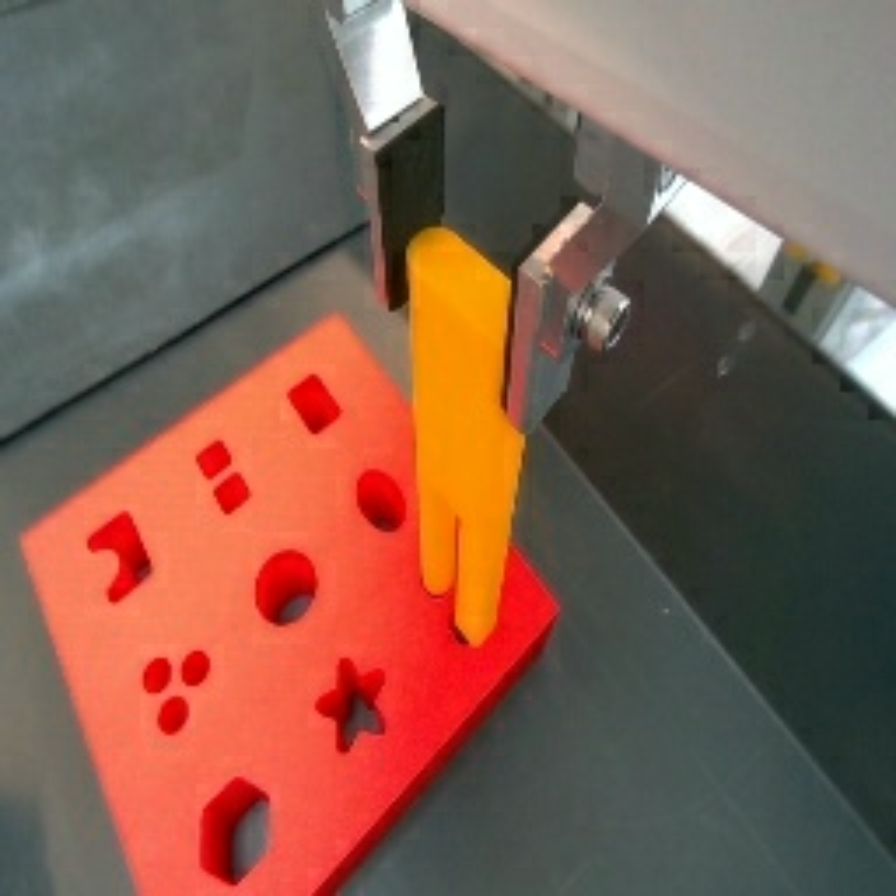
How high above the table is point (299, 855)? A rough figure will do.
5 cm.
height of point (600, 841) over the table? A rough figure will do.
0 cm.
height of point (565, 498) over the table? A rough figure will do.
0 cm.
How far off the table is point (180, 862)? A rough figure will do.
5 cm.
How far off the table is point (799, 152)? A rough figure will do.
31 cm.
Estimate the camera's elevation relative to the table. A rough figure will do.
34 cm.
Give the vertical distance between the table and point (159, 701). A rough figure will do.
5 cm.
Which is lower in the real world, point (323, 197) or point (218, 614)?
Point (323, 197).
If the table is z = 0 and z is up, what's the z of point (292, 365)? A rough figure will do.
4 cm.
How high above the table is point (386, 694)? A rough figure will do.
5 cm.
